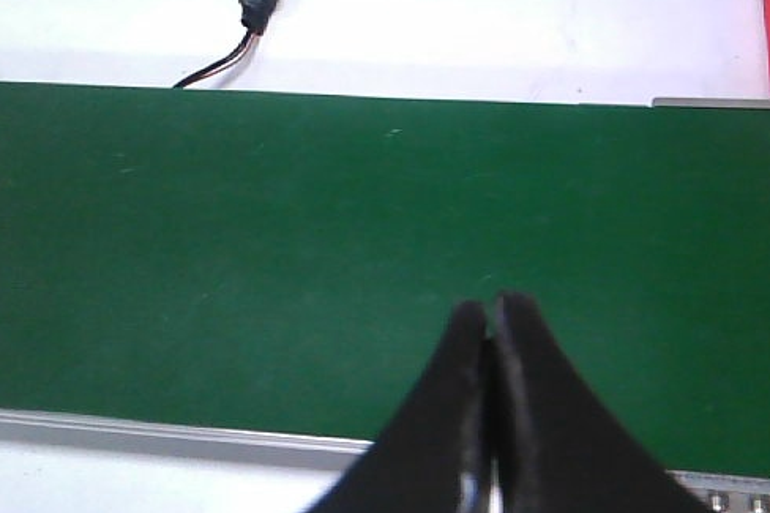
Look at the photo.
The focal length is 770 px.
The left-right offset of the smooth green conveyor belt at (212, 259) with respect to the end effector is 5 in left.
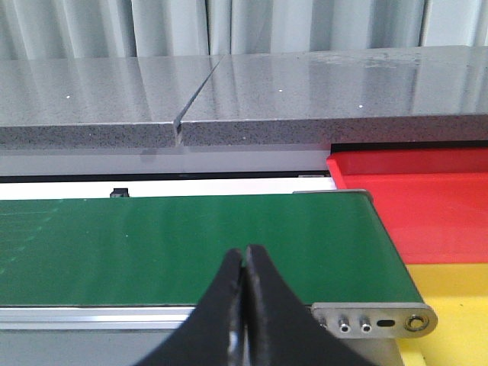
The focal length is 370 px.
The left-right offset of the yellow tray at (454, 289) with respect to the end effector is 7 in right.
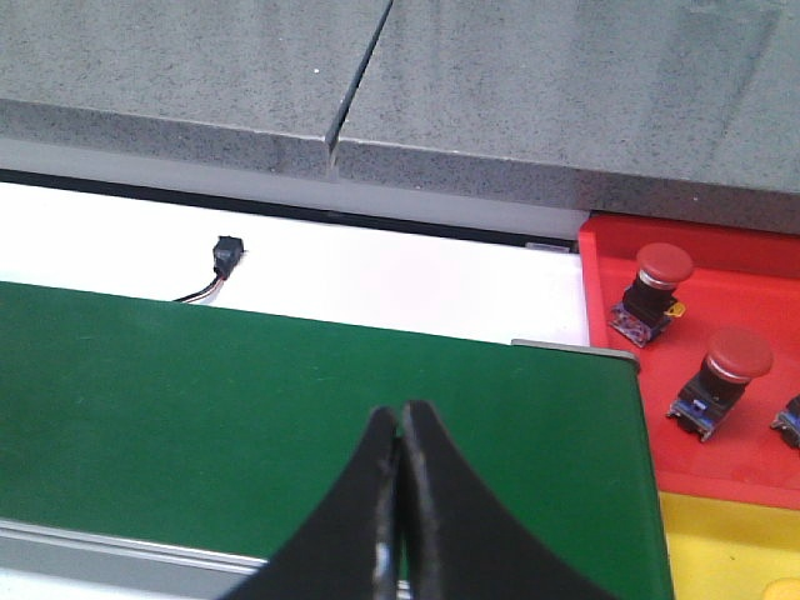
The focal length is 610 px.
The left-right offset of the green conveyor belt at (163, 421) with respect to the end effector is 5 in left.
